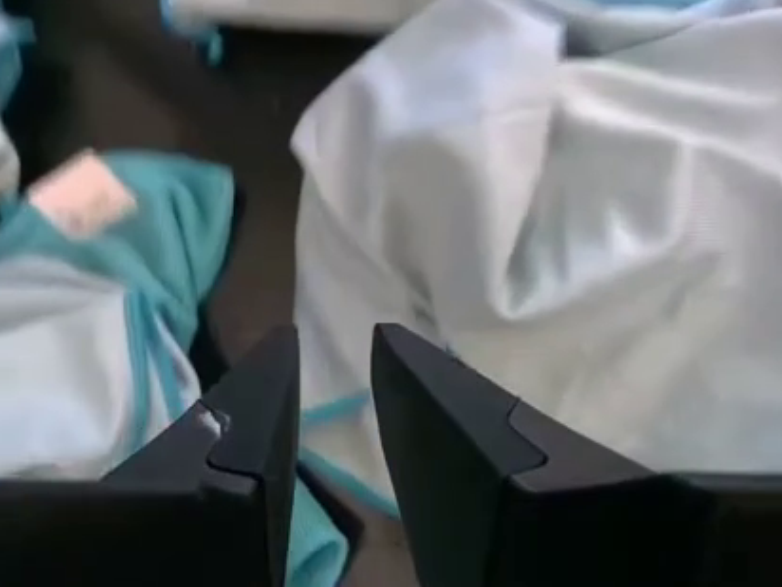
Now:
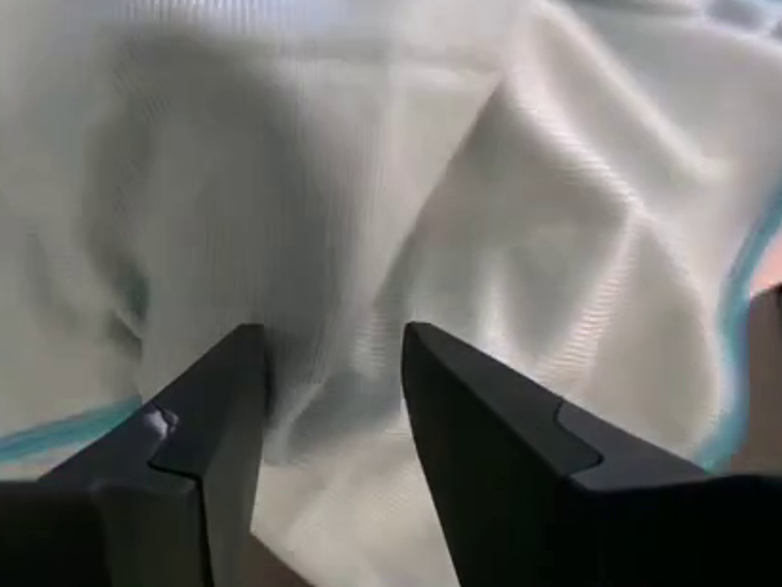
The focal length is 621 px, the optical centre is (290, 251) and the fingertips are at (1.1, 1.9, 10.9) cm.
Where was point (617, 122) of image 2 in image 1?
[664, 101]
